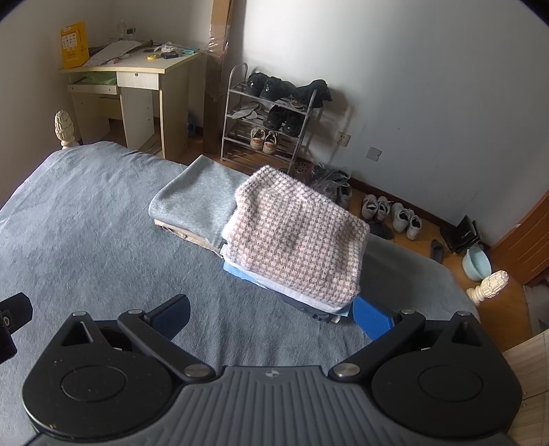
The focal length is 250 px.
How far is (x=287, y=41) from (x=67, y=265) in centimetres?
133.7

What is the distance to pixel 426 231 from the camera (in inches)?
60.55

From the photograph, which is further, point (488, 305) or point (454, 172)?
point (454, 172)

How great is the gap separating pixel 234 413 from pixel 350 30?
1408 mm

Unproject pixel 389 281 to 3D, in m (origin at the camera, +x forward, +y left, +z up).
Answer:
(0.640, -0.317, -0.121)

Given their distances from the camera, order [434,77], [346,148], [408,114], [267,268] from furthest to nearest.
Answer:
[346,148] → [408,114] → [434,77] → [267,268]

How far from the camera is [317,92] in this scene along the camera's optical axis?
1046 mm

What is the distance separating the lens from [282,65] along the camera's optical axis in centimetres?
114.6

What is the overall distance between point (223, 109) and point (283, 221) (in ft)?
3.675

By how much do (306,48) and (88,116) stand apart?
4.563 feet

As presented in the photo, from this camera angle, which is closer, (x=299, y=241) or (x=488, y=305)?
(x=299, y=241)

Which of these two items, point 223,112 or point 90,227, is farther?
point 223,112

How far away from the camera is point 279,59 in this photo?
1.123 m

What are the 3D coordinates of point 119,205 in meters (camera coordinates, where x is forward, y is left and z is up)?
(0.607, 0.415, 0.086)

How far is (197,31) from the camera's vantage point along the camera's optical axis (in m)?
1.022

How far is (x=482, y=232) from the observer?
1.521 metres

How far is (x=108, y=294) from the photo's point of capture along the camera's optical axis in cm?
46.5

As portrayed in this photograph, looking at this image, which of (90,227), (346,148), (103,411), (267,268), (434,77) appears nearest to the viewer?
(103,411)

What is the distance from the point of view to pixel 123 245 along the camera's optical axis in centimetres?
54.3

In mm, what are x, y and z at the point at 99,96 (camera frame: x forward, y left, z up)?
(1200, 1125, 910)

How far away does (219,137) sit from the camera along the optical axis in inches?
56.82

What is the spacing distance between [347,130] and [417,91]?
48.6 cm

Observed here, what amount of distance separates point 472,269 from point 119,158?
1999mm
